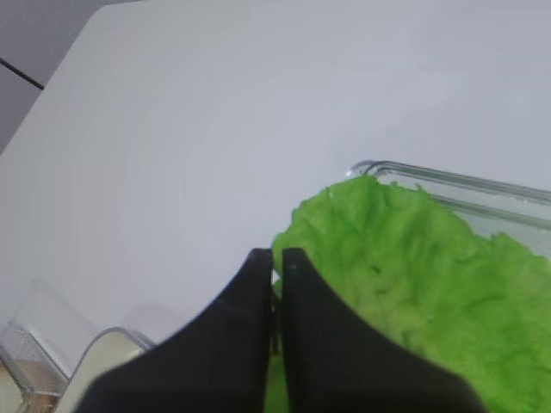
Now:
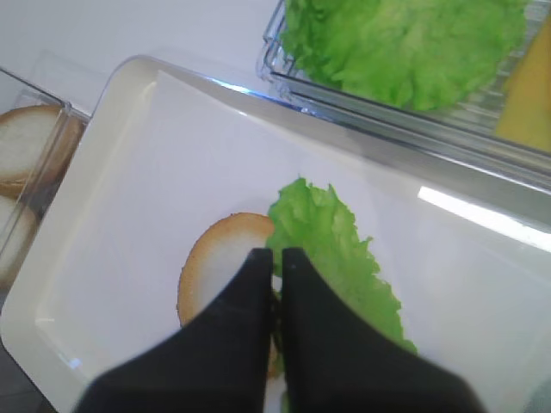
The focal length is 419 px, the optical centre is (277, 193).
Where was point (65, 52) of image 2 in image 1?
[56, 285]
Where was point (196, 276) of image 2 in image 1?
out of view
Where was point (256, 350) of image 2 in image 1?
on the gripper
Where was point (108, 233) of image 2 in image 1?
out of view
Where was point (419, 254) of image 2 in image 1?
out of view
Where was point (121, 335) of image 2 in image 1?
out of view
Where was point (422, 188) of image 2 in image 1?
out of view
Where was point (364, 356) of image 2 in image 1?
on the gripper
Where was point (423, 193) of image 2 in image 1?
out of view
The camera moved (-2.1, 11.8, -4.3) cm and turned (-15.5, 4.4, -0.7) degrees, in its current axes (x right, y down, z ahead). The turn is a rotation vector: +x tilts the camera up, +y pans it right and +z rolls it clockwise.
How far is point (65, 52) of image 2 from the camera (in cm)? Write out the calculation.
Match in image 1: (56, 285)
Lens distortion: small
With the camera's turn undone = (56, 285) rotated by (15.5, -4.4, 0.7) degrees = (18, 169)
Shift in y = 169 - 52 = 117 px
Pixels from centre = 169 - 193 = -24 px
Depth = (focal length × move down - pixels from centre × move ahead) / shift = (419 × 11.8 - (-24) × (-4.3)) / 117 = (4944.2 - 103.2) / 117 = 4841 / 117 = 41.4 cm
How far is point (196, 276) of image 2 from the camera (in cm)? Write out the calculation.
Match in image 1: out of view, so can't triangulate
Depth ≈ 26.4 cm
